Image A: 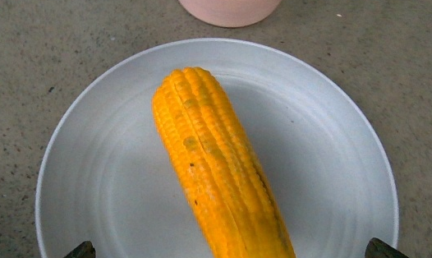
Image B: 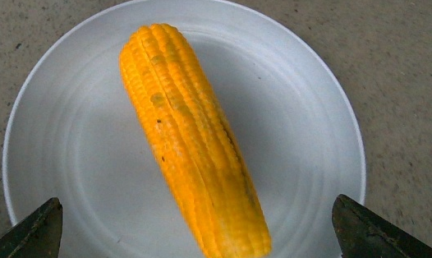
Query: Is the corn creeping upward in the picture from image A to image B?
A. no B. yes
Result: B. yes
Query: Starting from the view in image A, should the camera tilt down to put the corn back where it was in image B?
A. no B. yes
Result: B. yes
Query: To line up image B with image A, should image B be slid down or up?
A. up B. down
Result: B. down
